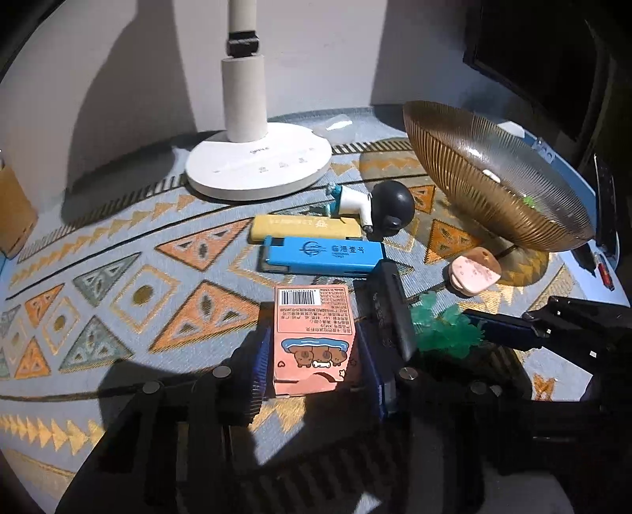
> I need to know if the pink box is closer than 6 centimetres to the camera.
no
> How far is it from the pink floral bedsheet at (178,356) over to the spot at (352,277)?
no pink floral bedsheet in this image
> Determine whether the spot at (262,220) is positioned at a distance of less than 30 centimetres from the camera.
yes
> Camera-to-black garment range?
not in this picture
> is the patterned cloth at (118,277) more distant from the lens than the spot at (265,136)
no
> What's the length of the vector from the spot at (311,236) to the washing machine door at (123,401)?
washing machine door not found
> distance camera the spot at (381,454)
9.2 centimetres
